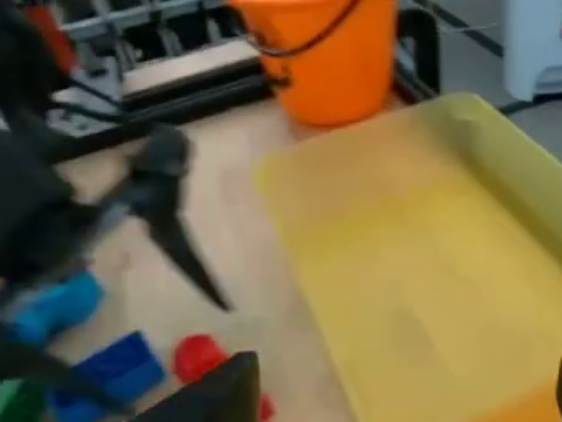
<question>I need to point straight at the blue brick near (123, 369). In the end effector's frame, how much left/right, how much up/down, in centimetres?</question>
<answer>left by 15.7, then down by 10.7</answer>
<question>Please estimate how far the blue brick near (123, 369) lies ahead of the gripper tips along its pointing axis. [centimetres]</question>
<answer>18.9</answer>
